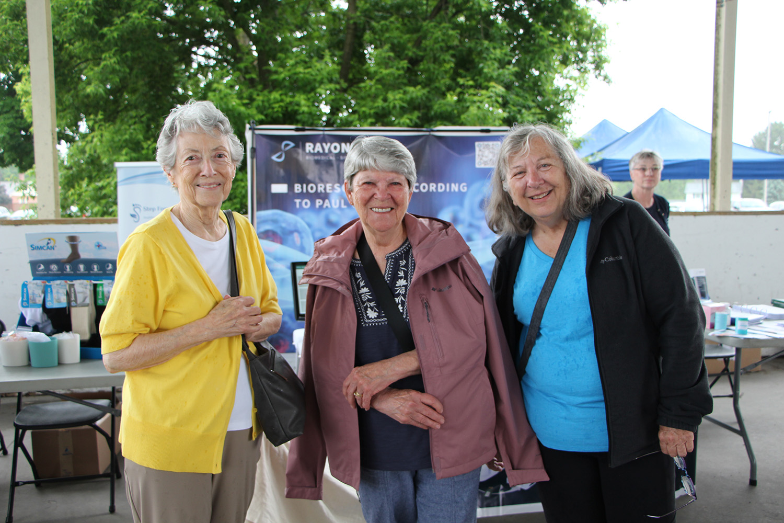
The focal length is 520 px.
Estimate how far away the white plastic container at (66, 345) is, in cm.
265.8
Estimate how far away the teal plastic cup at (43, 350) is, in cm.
258.8
